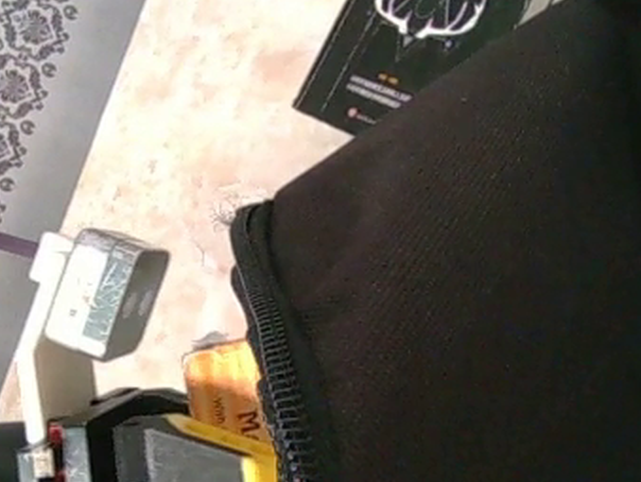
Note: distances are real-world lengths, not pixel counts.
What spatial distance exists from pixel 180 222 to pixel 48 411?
0.36 meters

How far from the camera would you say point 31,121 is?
2.402ft

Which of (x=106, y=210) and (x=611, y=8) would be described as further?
(x=106, y=210)

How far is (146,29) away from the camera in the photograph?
0.72 m

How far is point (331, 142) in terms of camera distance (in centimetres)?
52.0

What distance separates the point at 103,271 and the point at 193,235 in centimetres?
33.7

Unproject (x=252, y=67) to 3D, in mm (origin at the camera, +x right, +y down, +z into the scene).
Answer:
(-54, -137, 601)

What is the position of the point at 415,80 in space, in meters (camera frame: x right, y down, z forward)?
(0.058, -0.098, 0.468)

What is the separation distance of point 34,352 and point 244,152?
345 millimetres

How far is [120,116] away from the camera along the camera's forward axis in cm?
70.6

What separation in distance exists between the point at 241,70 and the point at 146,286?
1.215 feet

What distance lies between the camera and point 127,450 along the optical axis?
0.24 metres

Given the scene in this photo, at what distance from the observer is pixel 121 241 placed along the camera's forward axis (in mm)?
261

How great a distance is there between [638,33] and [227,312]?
0.35 m

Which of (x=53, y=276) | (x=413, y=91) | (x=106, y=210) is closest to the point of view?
(x=53, y=276)

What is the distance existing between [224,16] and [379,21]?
0.627ft

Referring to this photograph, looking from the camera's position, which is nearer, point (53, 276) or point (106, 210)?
point (53, 276)

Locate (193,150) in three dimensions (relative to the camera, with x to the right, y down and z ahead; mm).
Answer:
(-105, -74, 619)

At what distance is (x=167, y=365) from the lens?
567 mm

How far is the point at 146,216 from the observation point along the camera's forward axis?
637 mm

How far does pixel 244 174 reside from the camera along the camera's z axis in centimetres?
57.1

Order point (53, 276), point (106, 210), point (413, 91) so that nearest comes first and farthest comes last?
point (53, 276)
point (413, 91)
point (106, 210)
